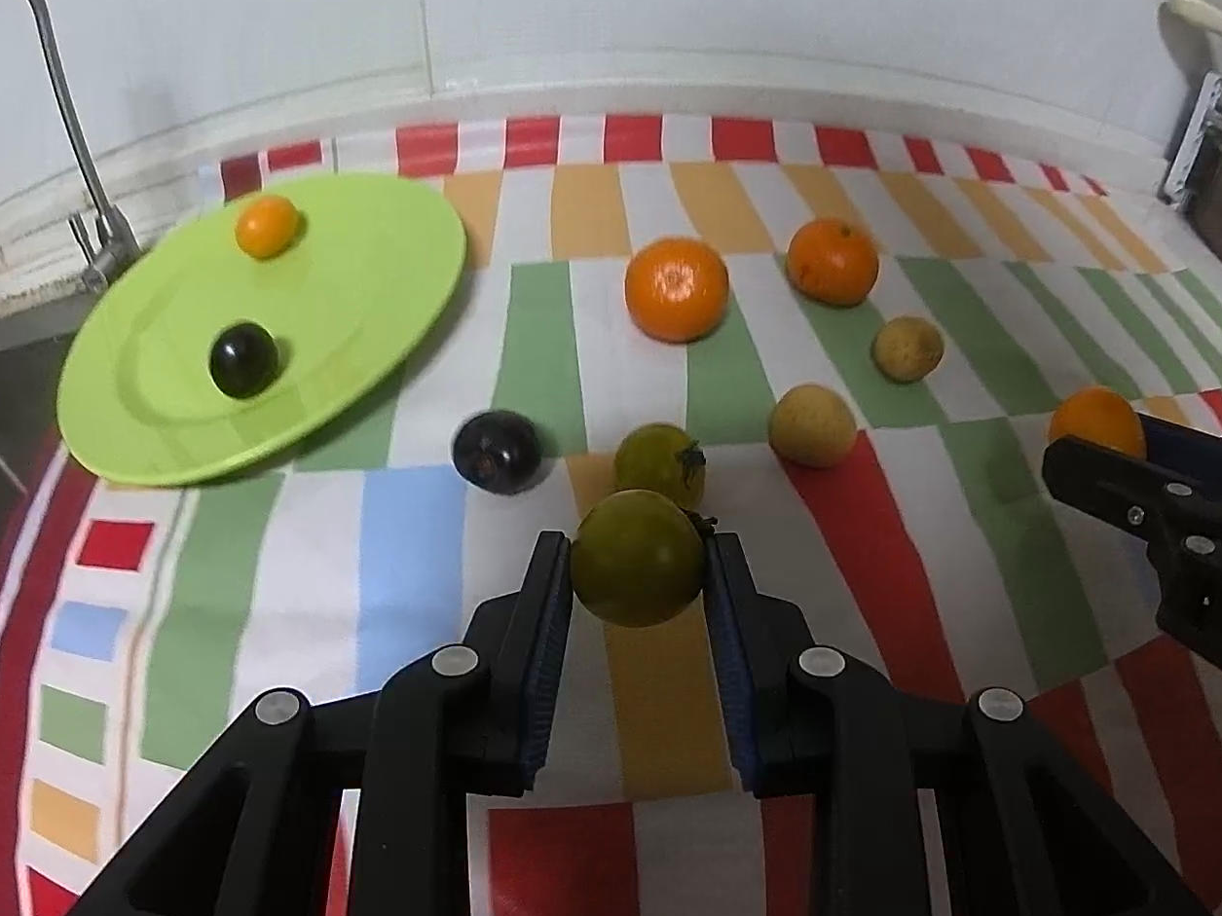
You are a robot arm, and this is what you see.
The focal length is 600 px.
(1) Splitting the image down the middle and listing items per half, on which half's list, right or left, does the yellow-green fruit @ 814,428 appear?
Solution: right
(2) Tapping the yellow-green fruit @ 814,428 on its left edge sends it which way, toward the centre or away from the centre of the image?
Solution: away from the centre
